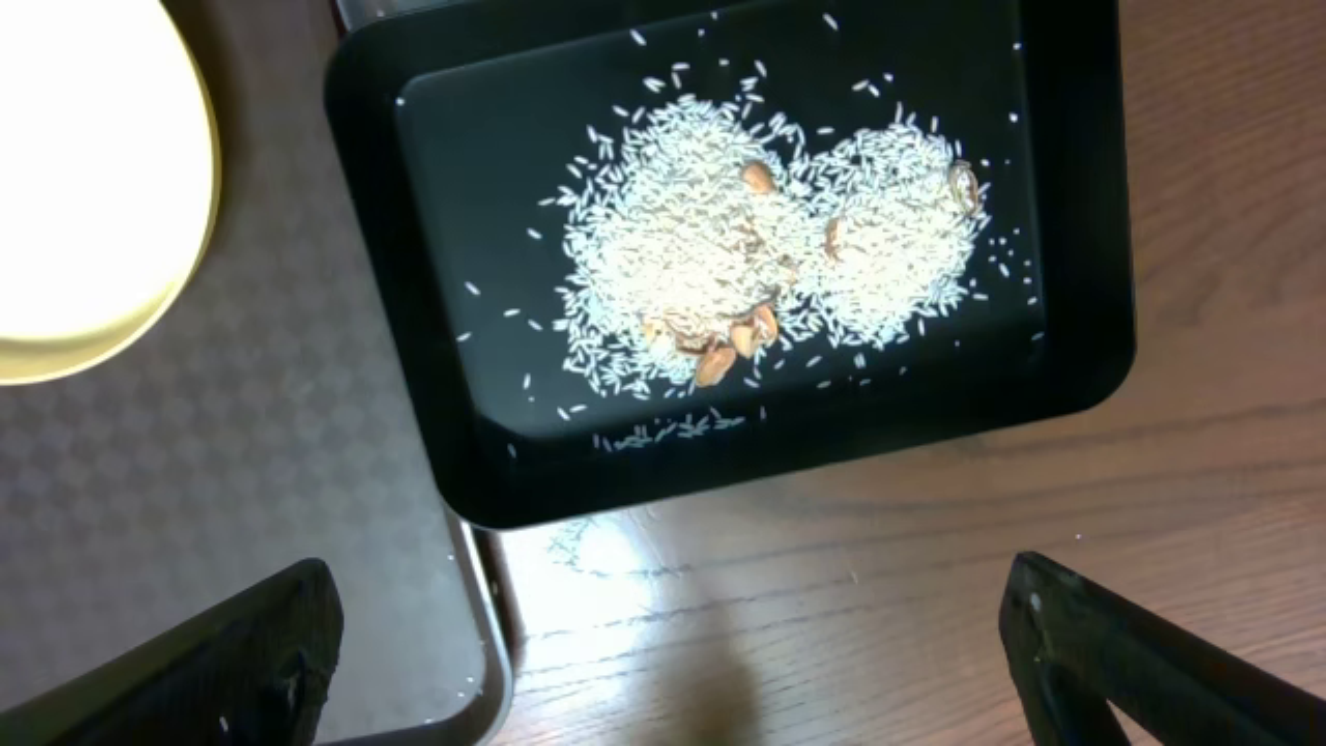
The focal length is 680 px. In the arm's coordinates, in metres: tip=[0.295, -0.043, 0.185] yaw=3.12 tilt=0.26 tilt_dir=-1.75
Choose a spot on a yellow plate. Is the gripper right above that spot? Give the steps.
Yellow plate: at (108, 125)
Where the gripper would land: (641, 373)
Gap right in the image ≈ -0.207 m
Gap up in the image ≈ 0.100 m
Image right, in the arm's axes = (cos(yaw), sin(yaw)) = (cos(3.12), sin(3.12)) = (-1.000, 0.022)
Image up, in the arm's axes = (-sin(yaw), cos(yaw)) = (-0.022, -1.000)
Move = gap right × image right + gap up × image up = -0.207 × (-1.000, 0.022) + 0.100 × (-0.022, -1.000) = (0.205, -0.105) m
New position = tip + move = (0.295, -0.043) + (0.205, -0.105) = (0.500, -0.148) m
Length of the move = √(0.205² + (-0.105)²) = 0.230 m
Lined up (within 0.02 m)? 0.230 ≥ 0.02, so no
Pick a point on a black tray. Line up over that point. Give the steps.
Black tray: at (508, 71)
Where the gripper would land: (641, 373)
Gap right in the image ≈ -0.052 m
Gap up in the image ≈ 0.121 m
Image right, in the arm's axes = (cos(yaw), sin(yaw)) = (cos(3.12), sin(3.12)) = (-1.000, 0.022)
Image up, in the arm's axes = (-sin(yaw), cos(yaw)) = (-0.022, -1.000)
Move = gap right × image right + gap up × image up = -0.052 × (-1.000, 0.022) + 0.121 × (-0.022, -1.000) = (0.049, -0.122) m
New position = tip + move = (0.295, -0.043) + (0.049, -0.122) = (0.344, -0.165) m
Length of the move = √(0.049² + (-0.122)²) = 0.131 m
Lined up before the move (within 0.02 m)? 0.131 ≥ 0.02, so no
